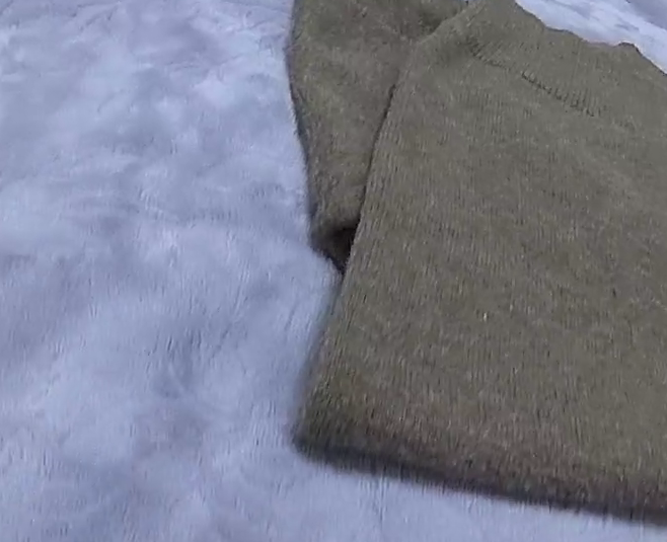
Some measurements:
(1) Give the depth of the point at (288, 12) relative to the camera.
Solution: The point at (288, 12) sits about 27.9 centimeters away.
(2) More than 11 centimeters between the camera and the point at (417, 163)? Yes or no?
Solution: Yes.
(3) Depth-wise, which is further back, the point at (132, 198) or the point at (55, 333)?
Solution: That's the point at (132, 198).
